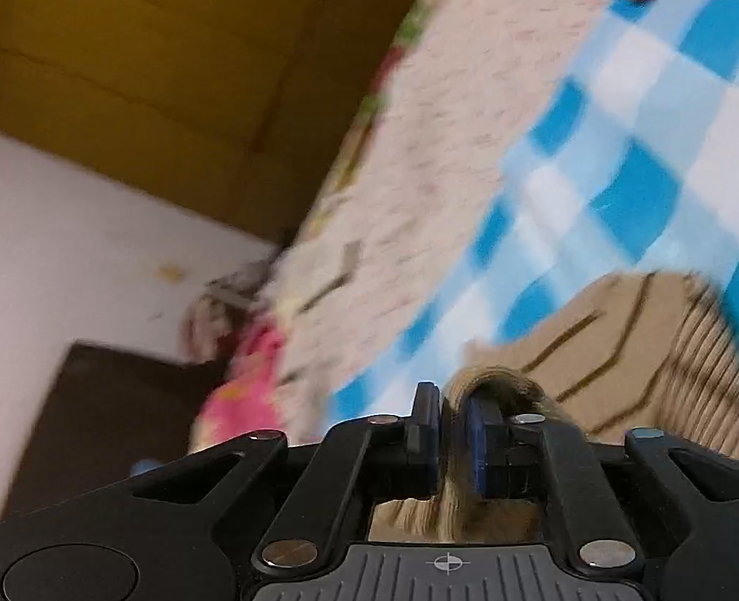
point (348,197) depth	0.8 m
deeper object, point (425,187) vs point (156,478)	Point (425,187)
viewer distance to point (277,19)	1.9 m
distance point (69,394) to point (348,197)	1.1 m
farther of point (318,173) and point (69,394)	Point (318,173)
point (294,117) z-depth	2.1 m
